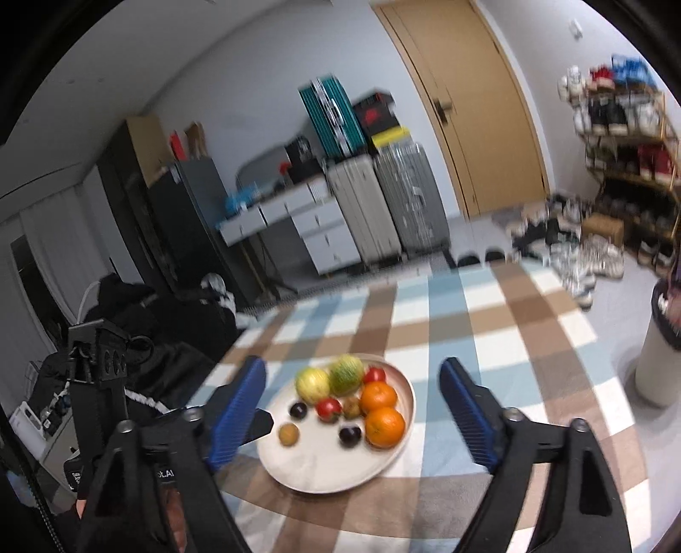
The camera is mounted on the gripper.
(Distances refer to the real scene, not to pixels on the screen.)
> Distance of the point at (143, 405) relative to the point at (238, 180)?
2.19 m
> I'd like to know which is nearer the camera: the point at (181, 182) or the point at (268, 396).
The point at (268, 396)
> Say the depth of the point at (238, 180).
2.16 m
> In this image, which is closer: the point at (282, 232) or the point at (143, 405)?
The point at (143, 405)
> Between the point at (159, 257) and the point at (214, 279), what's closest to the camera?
The point at (214, 279)
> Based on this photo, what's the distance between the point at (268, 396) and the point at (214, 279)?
0.97 m
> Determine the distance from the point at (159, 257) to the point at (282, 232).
1.47 m
